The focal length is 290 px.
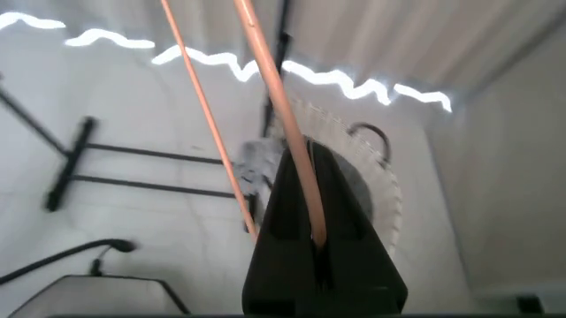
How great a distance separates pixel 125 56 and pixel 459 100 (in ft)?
5.752

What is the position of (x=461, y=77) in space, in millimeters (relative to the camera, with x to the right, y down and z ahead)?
(924, -421, 1460)

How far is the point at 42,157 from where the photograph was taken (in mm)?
1106

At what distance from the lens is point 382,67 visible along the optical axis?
1455 millimetres

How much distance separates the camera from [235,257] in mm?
1066

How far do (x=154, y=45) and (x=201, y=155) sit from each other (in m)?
0.628

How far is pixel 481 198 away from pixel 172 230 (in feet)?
4.115

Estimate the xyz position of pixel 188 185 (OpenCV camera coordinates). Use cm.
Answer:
(-38.4, 10.9, 115.9)

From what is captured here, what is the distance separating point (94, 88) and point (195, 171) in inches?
24.94

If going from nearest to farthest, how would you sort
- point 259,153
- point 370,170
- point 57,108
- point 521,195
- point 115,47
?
point 259,153
point 370,170
point 521,195
point 57,108
point 115,47

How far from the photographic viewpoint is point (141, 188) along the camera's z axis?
3.677ft

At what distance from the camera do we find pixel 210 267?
40.74 inches

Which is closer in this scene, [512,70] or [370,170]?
[370,170]

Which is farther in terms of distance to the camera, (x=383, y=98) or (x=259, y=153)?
(x=383, y=98)

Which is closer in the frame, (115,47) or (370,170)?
(370,170)

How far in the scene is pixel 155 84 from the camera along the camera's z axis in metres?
1.354

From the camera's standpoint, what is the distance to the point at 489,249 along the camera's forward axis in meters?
1.107

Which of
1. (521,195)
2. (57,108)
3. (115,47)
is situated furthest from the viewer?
(115,47)

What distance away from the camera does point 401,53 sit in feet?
4.461

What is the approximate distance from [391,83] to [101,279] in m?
1.512

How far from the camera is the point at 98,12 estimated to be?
4.374 feet

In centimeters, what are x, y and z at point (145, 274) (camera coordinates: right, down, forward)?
(-48.2, 40.7, 98.6)

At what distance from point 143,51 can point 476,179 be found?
5.506 feet
